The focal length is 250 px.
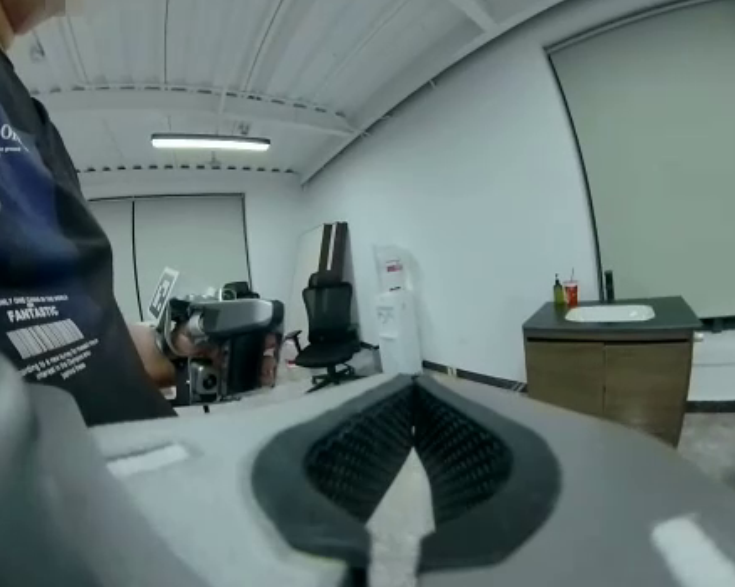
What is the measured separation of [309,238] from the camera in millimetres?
3409

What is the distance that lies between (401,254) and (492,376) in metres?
1.344

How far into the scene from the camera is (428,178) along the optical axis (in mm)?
1951

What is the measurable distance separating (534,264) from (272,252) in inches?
141.09

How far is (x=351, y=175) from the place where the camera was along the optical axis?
2872 mm

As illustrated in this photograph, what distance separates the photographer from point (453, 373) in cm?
213.9

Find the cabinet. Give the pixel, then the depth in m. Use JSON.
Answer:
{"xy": [615, 373], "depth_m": 0.746}

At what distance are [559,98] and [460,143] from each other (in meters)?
0.799

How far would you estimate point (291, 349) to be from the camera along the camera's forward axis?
2854 millimetres

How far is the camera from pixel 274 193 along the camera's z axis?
3800 millimetres

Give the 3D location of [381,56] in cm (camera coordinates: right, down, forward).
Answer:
(2.1, -186.6, 149.3)

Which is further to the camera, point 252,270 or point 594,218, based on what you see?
point 252,270

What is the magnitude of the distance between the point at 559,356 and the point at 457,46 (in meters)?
2.118

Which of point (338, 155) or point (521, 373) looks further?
point (338, 155)

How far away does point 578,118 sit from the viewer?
995 mm

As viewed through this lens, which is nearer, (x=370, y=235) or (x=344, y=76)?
(x=344, y=76)

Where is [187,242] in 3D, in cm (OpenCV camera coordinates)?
(-255.2, -62.2, 326.6)

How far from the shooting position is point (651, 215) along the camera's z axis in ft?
2.677
